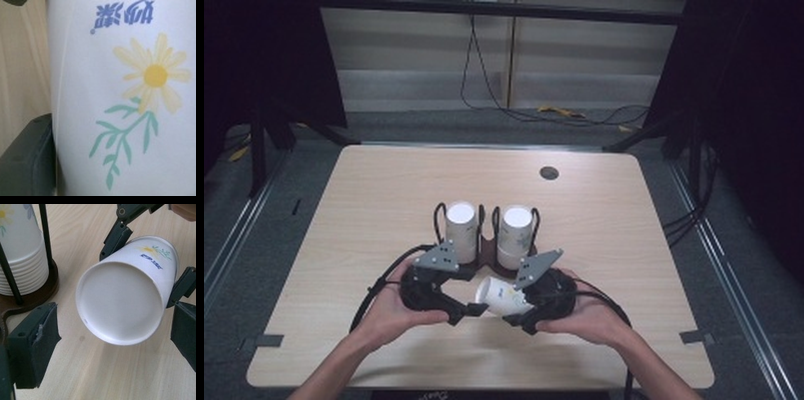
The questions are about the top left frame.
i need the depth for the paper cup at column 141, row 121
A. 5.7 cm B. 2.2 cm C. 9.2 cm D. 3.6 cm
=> A
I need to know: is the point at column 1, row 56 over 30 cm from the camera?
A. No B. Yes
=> A
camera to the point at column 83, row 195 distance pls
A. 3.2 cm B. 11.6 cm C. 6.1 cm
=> C
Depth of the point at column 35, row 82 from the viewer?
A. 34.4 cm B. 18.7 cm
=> B
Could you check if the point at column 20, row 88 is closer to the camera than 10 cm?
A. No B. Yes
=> A
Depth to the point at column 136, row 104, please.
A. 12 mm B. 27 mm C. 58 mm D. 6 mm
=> C
